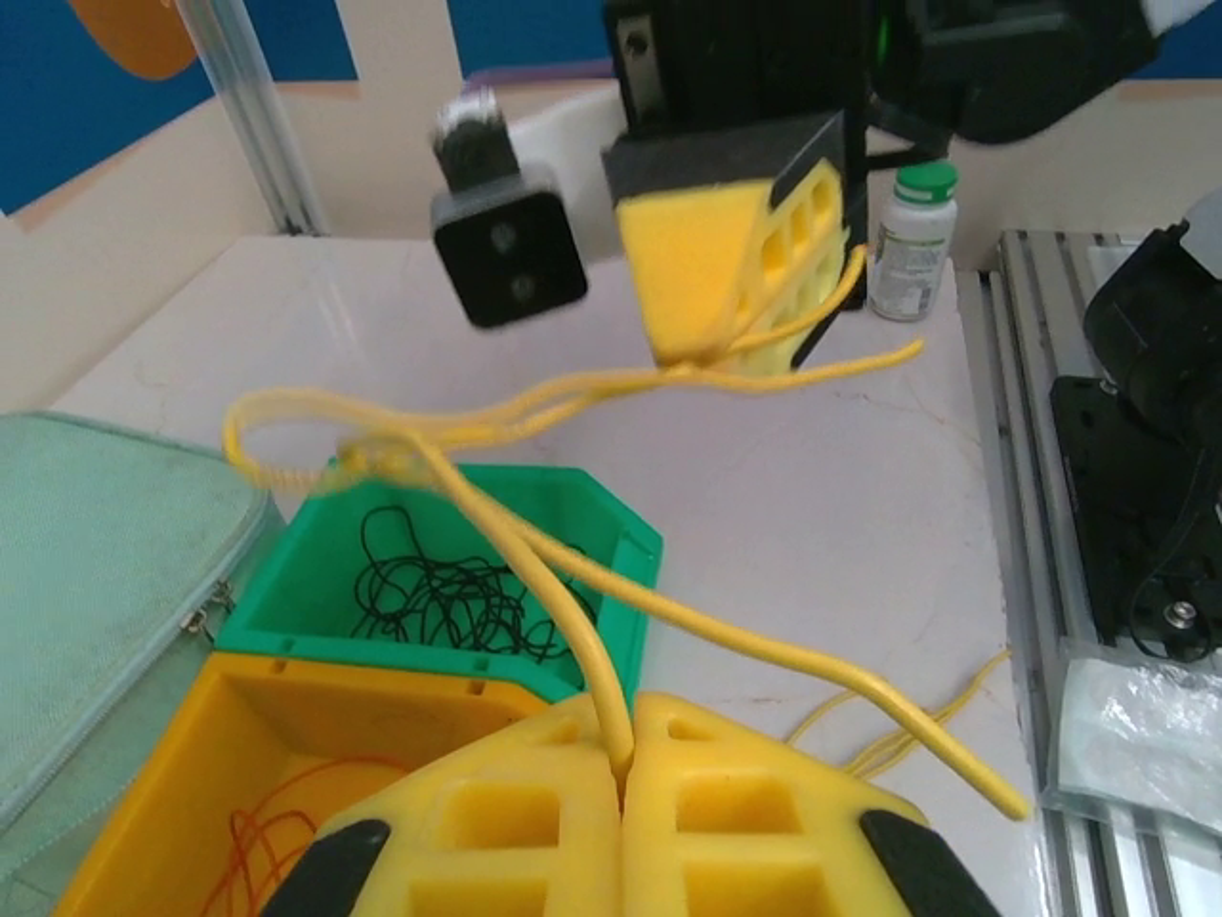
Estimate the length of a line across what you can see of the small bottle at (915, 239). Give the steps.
Real size ≈ 4.9 cm
Endpoints: (878, 232), (947, 246)
Apparent size = sqrt((947 - 878)^2 + (246 - 232)^2) = 70 px
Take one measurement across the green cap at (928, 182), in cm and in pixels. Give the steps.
Real size ≈ 3.8 cm
Endpoints: (896, 182), (955, 182)
Apparent size = 955 - 896 = 59 px
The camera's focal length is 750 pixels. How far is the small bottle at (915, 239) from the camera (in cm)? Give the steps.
Depth = focal length * real size / apparent size = 750 * 4.9 / 70 = 52.5 cm
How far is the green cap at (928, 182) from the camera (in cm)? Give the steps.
Depth = focal length * real size / apparent size = 750 * 3.8 / 59 = 48.3 cm
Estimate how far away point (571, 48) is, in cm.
65.0
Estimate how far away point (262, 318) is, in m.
0.666
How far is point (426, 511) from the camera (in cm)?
41.0
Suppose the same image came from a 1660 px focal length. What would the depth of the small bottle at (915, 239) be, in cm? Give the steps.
Depth = focal length * real size / apparent size = 1660 * 4.9 / 70 = 116.2 cm
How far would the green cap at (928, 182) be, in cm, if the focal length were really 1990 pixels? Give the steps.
Depth = focal length * real size / apparent size = 1990 * 3.8 / 59 = 128.2 cm
